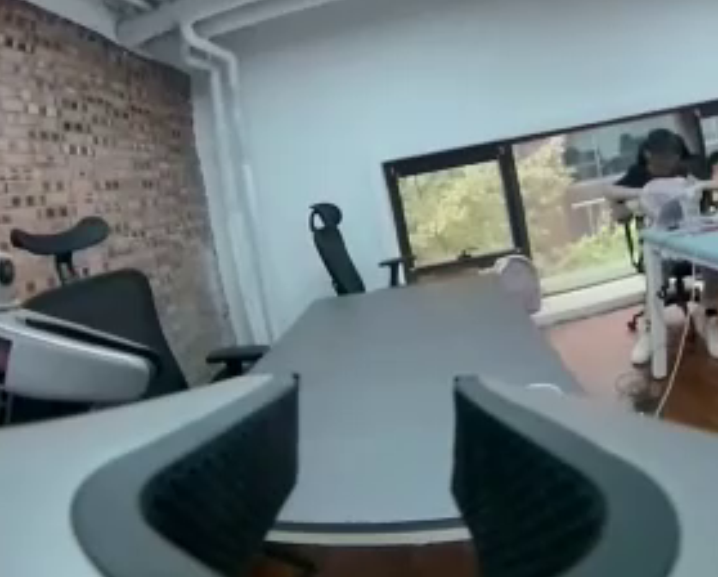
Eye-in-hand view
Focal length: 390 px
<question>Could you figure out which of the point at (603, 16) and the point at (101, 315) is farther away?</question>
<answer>The point at (603, 16).</answer>
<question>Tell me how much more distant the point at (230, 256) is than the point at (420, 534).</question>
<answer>2.31 metres.</answer>
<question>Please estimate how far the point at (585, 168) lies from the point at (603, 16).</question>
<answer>1.12 metres.</answer>
